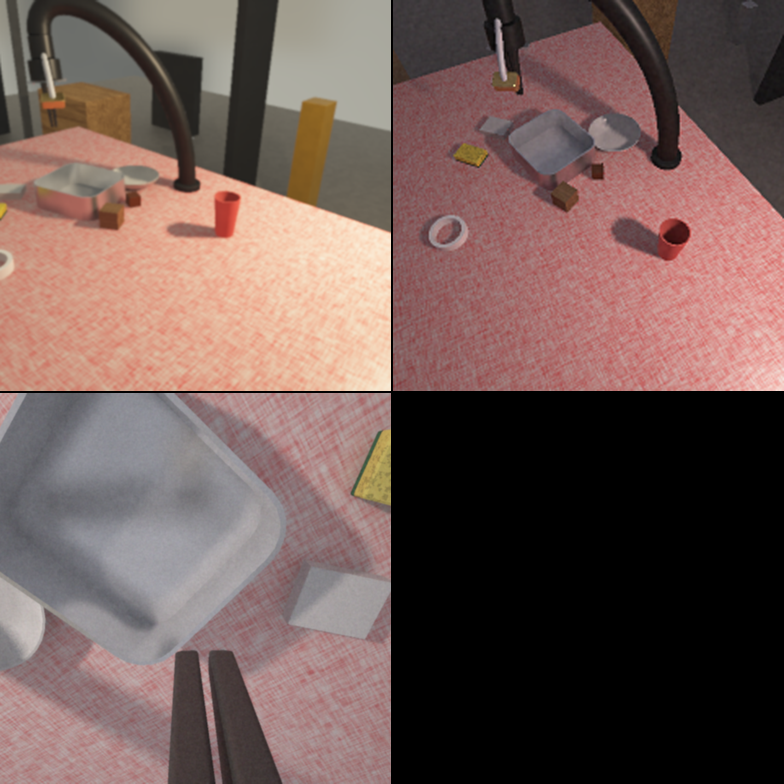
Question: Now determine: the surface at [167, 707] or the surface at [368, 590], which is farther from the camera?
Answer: The surface at [167, 707].

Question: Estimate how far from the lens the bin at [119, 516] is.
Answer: 29.8 cm.

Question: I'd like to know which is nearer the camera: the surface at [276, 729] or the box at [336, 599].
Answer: The box at [336, 599].

